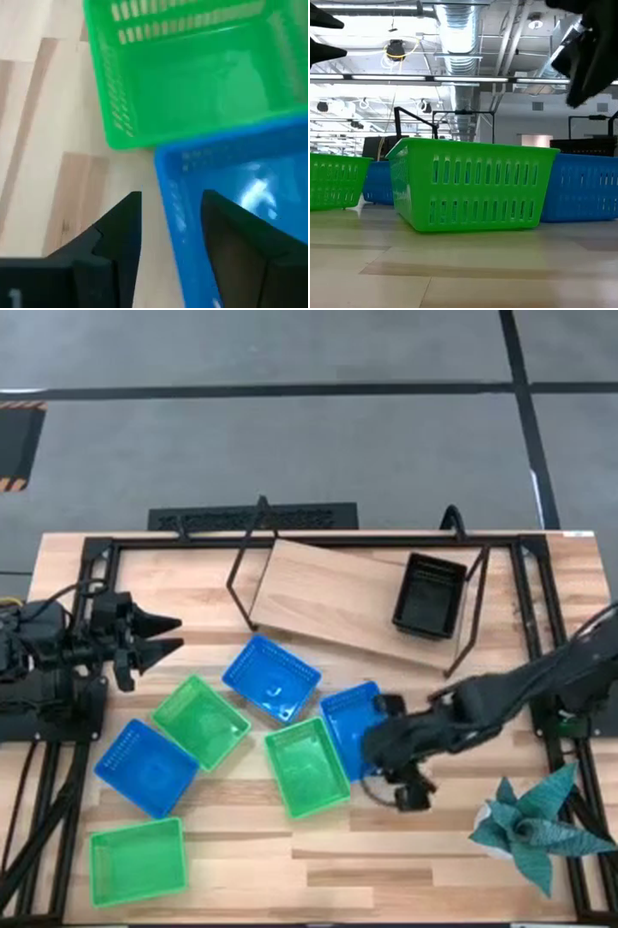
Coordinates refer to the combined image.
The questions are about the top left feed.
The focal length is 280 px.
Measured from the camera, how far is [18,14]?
0.271 metres

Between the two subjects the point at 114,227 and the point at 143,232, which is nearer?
the point at 114,227

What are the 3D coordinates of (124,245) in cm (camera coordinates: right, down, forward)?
(-0.7, 2.2, 6.5)

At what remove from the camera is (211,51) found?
246 millimetres

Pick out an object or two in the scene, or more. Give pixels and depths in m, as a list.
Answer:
- green basket (220, 78): 0.240 m

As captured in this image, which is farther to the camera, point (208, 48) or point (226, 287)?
point (208, 48)

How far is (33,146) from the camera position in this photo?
0.237 metres

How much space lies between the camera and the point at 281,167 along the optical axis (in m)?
0.221

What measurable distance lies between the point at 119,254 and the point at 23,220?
19.3 centimetres

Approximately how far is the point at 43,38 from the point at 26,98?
0.204 feet

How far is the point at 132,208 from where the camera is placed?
85mm

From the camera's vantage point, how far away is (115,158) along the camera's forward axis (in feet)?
0.758

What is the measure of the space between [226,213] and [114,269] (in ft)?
0.133

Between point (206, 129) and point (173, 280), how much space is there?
11.6 centimetres

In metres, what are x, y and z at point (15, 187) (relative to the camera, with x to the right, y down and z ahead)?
(-0.118, 0.028, 0.230)

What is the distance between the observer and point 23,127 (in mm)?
242

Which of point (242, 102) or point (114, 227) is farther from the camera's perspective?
point (242, 102)

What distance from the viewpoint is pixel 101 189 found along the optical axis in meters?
0.226
